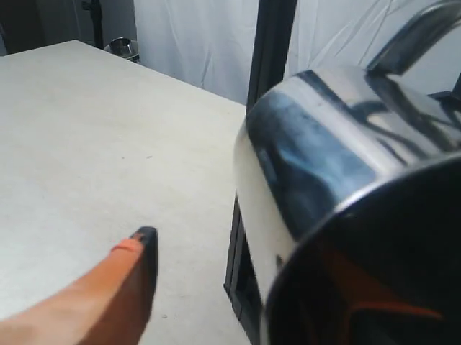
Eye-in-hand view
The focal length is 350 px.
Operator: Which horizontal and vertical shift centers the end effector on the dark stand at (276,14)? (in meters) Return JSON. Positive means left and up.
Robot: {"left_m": -0.03, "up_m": 0.08}
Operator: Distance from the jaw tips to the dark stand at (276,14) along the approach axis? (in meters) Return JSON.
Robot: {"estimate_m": 0.10}
